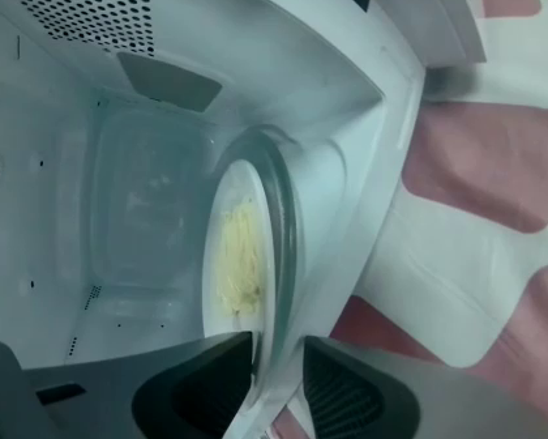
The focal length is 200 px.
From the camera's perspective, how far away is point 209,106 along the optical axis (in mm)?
163

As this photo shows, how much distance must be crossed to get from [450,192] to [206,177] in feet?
0.926

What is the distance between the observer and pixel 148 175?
9.76 inches

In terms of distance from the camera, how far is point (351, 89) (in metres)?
0.072

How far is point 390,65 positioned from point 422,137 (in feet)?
0.171

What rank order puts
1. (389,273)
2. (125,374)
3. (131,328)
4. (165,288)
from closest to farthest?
(125,374) → (389,273) → (131,328) → (165,288)

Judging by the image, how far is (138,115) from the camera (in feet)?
0.702

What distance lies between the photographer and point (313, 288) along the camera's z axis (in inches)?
3.71

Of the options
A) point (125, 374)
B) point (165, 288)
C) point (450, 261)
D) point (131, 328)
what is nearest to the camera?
point (125, 374)

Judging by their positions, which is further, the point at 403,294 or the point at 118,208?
the point at 118,208

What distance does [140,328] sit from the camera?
0.230 metres

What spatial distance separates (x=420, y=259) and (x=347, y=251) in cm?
4.5

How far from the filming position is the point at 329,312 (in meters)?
0.101

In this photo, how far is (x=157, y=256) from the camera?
284 mm

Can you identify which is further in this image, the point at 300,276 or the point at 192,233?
the point at 192,233

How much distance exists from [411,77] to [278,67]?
0.065 m

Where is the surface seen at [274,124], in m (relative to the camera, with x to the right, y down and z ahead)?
(0.000, -0.076, 0.151)

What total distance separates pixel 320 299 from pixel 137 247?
289 millimetres

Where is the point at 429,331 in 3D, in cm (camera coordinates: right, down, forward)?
(8.2, 5.7, 7.7)

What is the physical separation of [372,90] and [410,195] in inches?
2.53

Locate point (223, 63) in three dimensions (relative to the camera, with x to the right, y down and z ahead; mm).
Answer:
(-25, -78, 83)

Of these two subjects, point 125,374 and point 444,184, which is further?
point 444,184

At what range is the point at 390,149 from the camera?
0.081m
